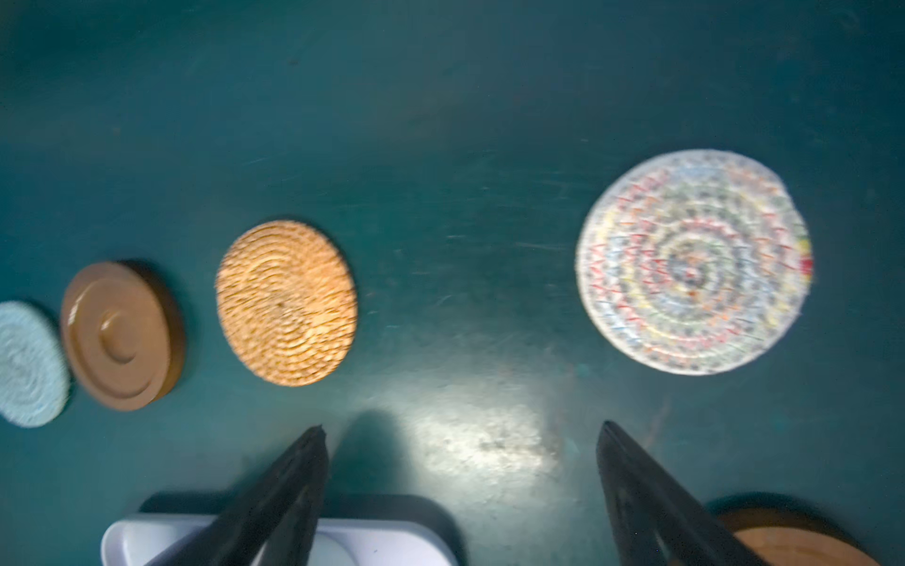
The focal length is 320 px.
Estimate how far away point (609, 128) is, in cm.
17.0
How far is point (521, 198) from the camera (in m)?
0.18
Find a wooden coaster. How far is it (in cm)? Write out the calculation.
Location: (287, 305)
Edges: (256, 227), (317, 380)
Size in pixels = √((317 − 256)² + (380 − 227)²) = 165 px
Physical size ≈ 10.7 cm
Distance from the camera = focal length × physical size / size in pixels = 320 × 10.7 / 165 = 20.8 cm
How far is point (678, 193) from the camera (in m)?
0.16
